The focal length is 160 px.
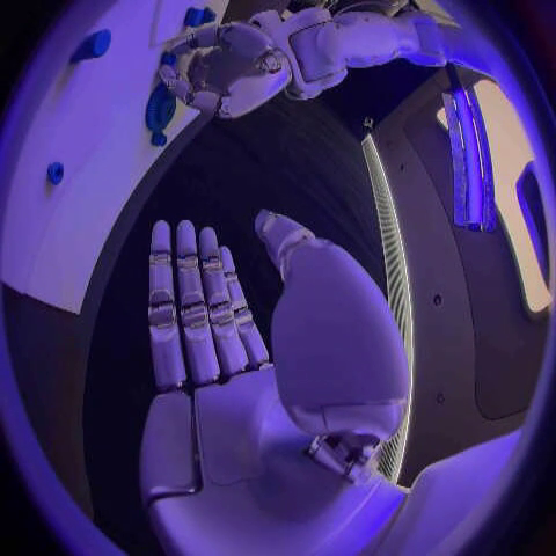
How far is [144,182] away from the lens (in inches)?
7.73

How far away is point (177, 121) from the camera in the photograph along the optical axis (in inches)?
8.04

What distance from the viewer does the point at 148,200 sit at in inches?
9.01
